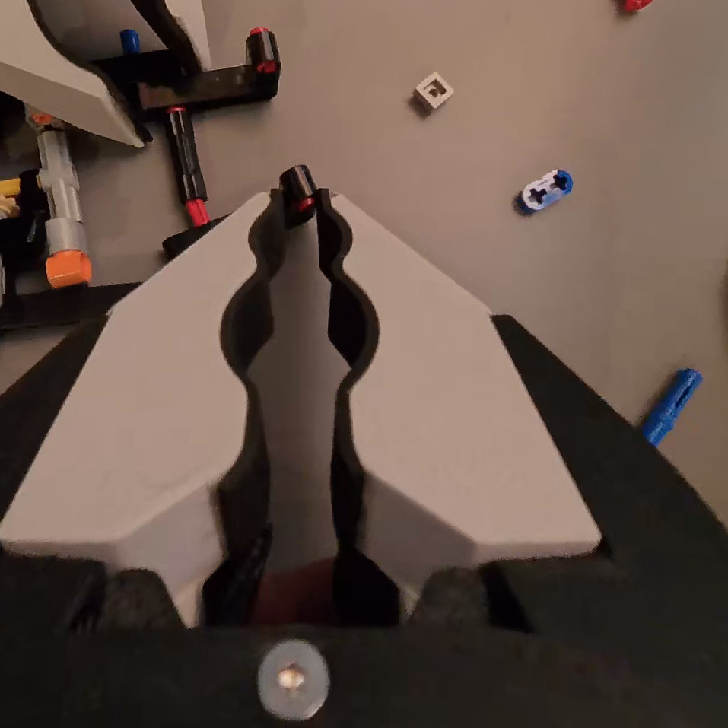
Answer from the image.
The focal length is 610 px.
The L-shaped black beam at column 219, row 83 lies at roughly 5.9 in from the camera.
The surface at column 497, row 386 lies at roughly 3.4 in from the camera.
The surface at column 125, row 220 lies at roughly 6.0 in from the camera.
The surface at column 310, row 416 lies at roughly 6.3 in from the camera.
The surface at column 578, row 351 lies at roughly 6.8 in from the camera.
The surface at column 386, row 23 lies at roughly 6.5 in from the camera.
